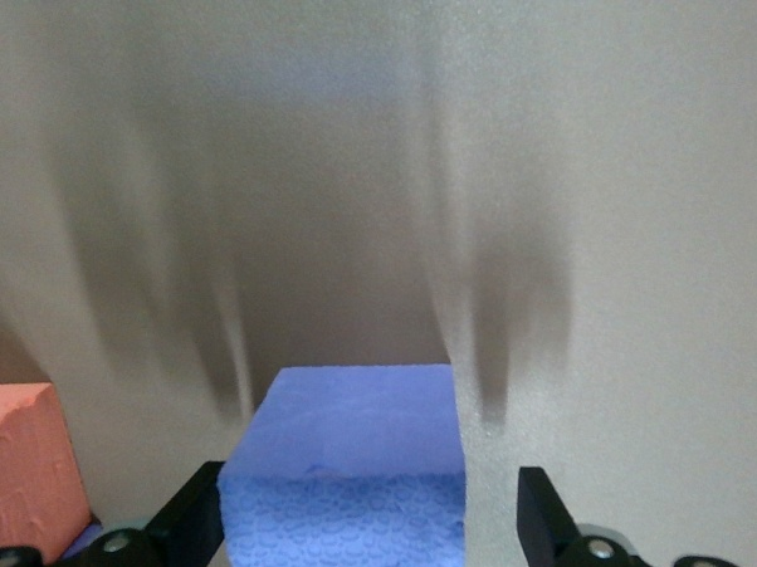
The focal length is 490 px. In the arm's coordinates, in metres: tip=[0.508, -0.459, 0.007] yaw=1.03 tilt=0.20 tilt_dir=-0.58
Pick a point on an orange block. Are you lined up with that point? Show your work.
Orange block: at (32, 459)
Going straight down, the gripper lands at: (378, 464)
Offset right in the picture ≈ -0.115 m
Offset up in the picture ≈ 0.014 m
Picture right, in the arm's axes = (cos(yaw), sin(yaw)) = (cos(1.03), sin(1.03)) = (0.515, 0.857)
Picture up, in the arm's axes = (-sin(yaw), cos(yaw)) = (-0.857, 0.515)
Move = offset right × picture right + offset up × picture up = -0.115 × (0.515, 0.857) + 0.014 × (-0.857, 0.515) = (-0.071, -0.091) m
New position = tip + move = (0.508, -0.459) + (-0.071, -0.091) = (0.437, -0.550) m
Length of the move = √((-0.071)² + (-0.091)²) = 0.115 m
Lined up (within 0.02 m)? 0.115 ≥ 0.02, so no
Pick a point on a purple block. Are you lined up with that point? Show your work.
Purple block: at (353, 478)
Going straight down, the gripper lands at: (378, 464)
Offset right in the picture ≈ 0.000 m
Offset up in the picture ≈ 0.039 m, after correcting for the viewing angle (in raw pixels, the point is below the landing spot)
Picture right, in the arm's axes = (cos(yaw), sin(yaw)) = (cos(1.03), sin(1.03)) = (0.515, 0.857)
Picture up, in the arm's axes = (-sin(yaw), cos(yaw)) = (-0.857, 0.515)
Move = offset right × picture right + offset up × picture up = 0.000 × (0.515, 0.857) + 0.039 × (-0.857, 0.515) = (-0.033, 0.020) m
New position = tip + move = (0.508, -0.459) + (-0.033, 0.020) = (0.475, -0.439) m
Length of the move = √((-0.033)² + 0.020²) = 0.039 m
Lined up (within 0.02 m)? 0.039 ≥ 0.02, so no
